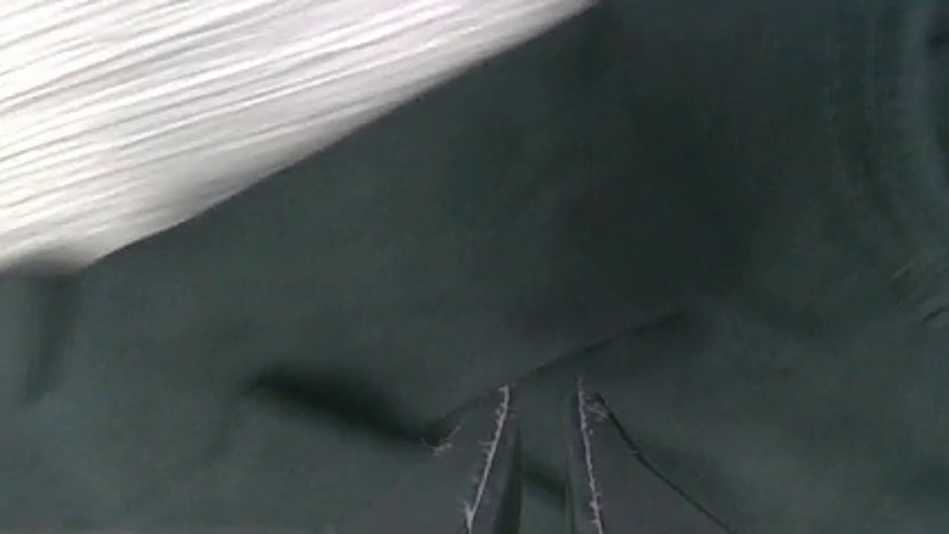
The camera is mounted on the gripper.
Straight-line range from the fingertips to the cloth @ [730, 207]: 4.7 cm.
